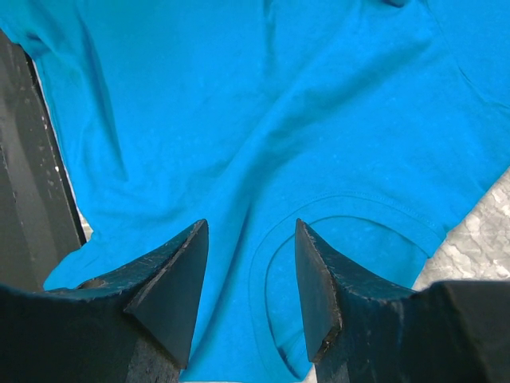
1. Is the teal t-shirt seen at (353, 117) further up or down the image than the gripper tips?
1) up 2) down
1
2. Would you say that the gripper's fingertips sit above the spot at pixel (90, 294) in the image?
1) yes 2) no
1
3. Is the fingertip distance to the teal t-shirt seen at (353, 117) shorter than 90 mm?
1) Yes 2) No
2
